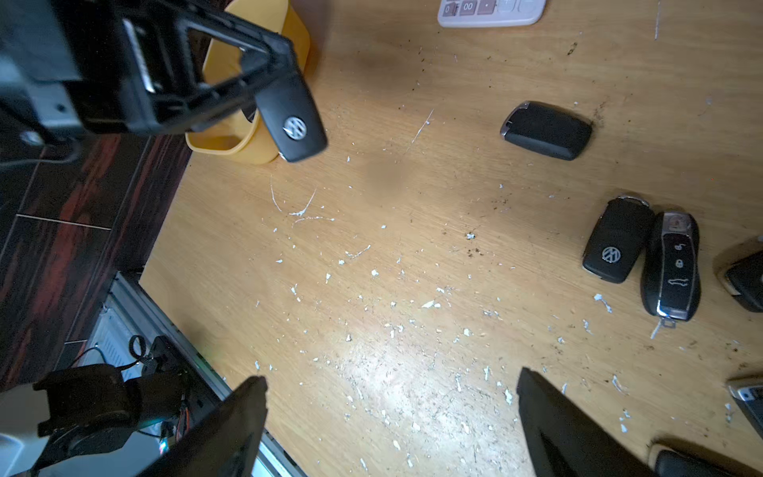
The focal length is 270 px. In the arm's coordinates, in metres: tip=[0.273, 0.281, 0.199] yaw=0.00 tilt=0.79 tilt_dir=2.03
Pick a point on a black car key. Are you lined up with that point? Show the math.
Black car key: at (624, 225)
Where the gripper would land if it went straight down: (464, 333)
Error right in the picture ≈ 0.132 m
Error up in the picture ≈ 0.086 m
Picture right, in the arm's axes = (cos(yaw), sin(yaw)) = (cos(0.00), sin(0.00)) = (1.000, 0.000)
Picture up, in the arm's axes = (-sin(yaw), cos(yaw)) = (0.000, 1.000)
Move = error right × picture right + error up × picture up = 0.132 × (1.000, 0.000) + 0.086 × (0.000, 1.000) = (0.132, 0.086) m
Target = tip + move = (0.273, 0.281) + (0.132, 0.086) = (0.405, 0.367) m
Distance to move = √(0.132² + 0.086²) = 0.158 m
Lined up (within 0.02 m)? 0.158 ≥ 0.02, so no
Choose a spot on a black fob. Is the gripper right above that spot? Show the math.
Black fob: at (541, 128)
Where the gripper would land if it went straight down: (464, 333)
Error right in the picture ≈ 0.084 m
Error up in the picture ≈ 0.180 m
Picture right, in the arm's axes = (cos(yaw), sin(yaw)) = (cos(0.00), sin(0.00)) = (1.000, 0.000)
Picture up, in the arm's axes = (-sin(yaw), cos(yaw)) = (0.000, 1.000)
Move = error right × picture right + error up × picture up = 0.084 × (1.000, 0.000) + 0.180 × (0.000, 1.000) = (0.084, 0.180) m
Target = tip + move = (0.273, 0.281) + (0.084, 0.180) = (0.357, 0.461) m
Distance to move = √(0.084² + 0.180²) = 0.199 m
Lined up (within 0.02 m)? 0.199 ≥ 0.02, so no
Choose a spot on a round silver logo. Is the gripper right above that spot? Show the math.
Round silver logo: at (610, 255)
Where the gripper would land if it went straight down: (464, 333)
Error right in the picture ≈ 0.121 m
Error up in the picture ≈ 0.064 m
Picture right, in the arm's axes = (cos(yaw), sin(yaw)) = (cos(0.00), sin(0.00)) = (1.000, 0.000)
Picture up, in the arm's axes = (-sin(yaw), cos(yaw)) = (0.000, 1.000)
Move = error right × picture right + error up × picture up = 0.121 × (1.000, 0.000) + 0.064 × (0.000, 1.000) = (0.121, 0.064) m
Target = tip + move = (0.273, 0.281) + (0.121, 0.064) = (0.394, 0.345) m
Distance to move = √(0.121² + 0.064²) = 0.137 m
Lined up (within 0.02 m)? 0.137 ≥ 0.02, so no
